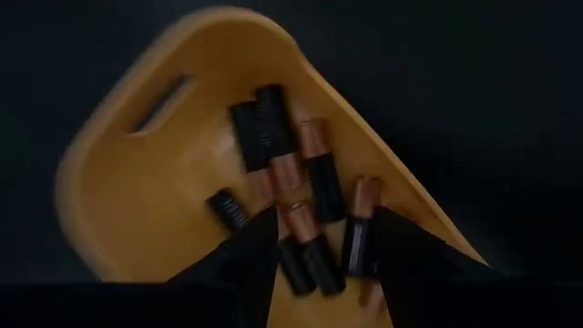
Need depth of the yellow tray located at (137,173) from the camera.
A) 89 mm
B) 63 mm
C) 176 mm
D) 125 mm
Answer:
D) 125 mm
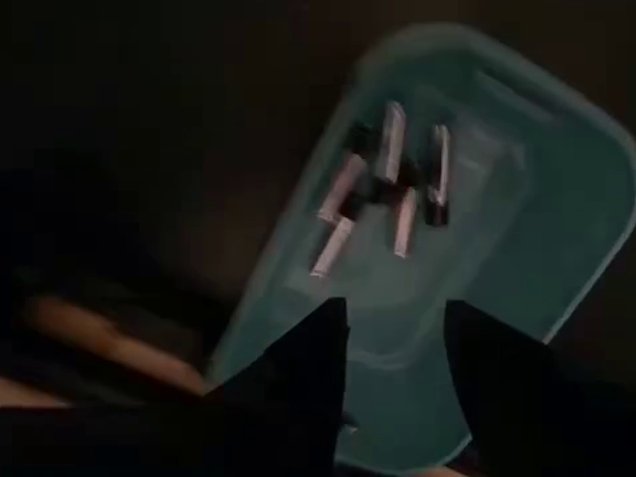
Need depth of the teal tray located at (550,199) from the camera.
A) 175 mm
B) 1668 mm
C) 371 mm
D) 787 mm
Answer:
A) 175 mm
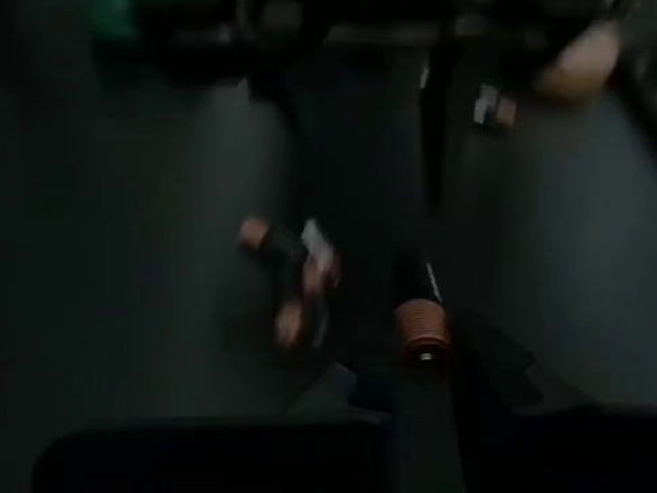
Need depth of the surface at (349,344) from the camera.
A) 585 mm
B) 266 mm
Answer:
B) 266 mm
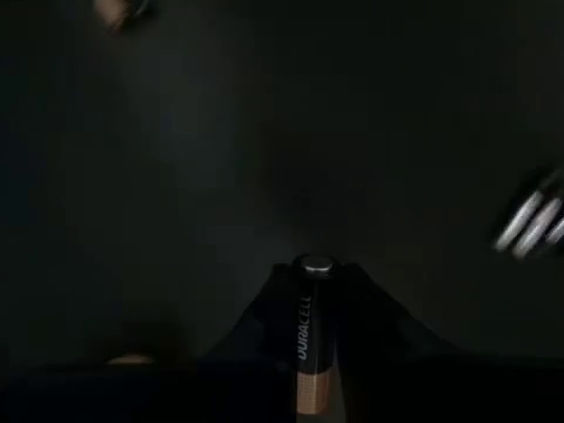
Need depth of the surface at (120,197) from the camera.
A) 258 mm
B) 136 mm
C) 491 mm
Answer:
A) 258 mm
